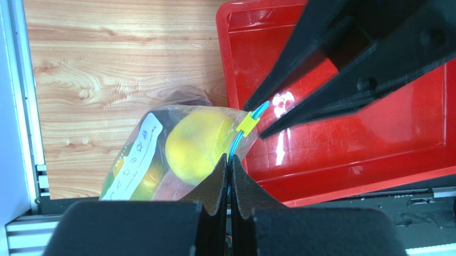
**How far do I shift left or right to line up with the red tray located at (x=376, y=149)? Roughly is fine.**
27 cm right

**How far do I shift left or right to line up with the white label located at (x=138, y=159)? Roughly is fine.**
9 cm left

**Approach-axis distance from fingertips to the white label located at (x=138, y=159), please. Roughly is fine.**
5 cm

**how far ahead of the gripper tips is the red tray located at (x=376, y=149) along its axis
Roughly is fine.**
17 cm

